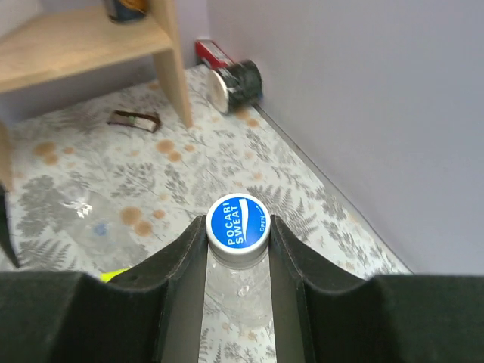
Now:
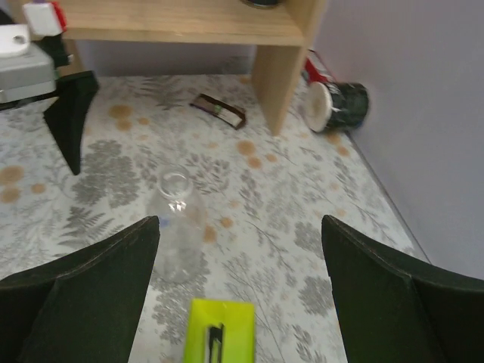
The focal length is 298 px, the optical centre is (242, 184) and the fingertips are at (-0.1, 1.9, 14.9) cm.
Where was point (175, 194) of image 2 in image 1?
[77, 202]
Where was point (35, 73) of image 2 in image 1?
out of view
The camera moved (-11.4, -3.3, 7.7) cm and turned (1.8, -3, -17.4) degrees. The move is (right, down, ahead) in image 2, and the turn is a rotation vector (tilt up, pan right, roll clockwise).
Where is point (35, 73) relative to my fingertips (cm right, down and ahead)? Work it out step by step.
Same point in image 1: out of view, so can't triangulate
Estimated depth ≈ 19.5 cm
Right of the camera ≈ -13.7 cm
Down from the camera ≈ -7.4 cm
Offset = (right, down, depth) - fingertips = (-13.7, -7.4, 19.5) - (-0.1, 1.9, 14.9) = (-13.6, -9.3, 4.6) cm
Between the fingers? no
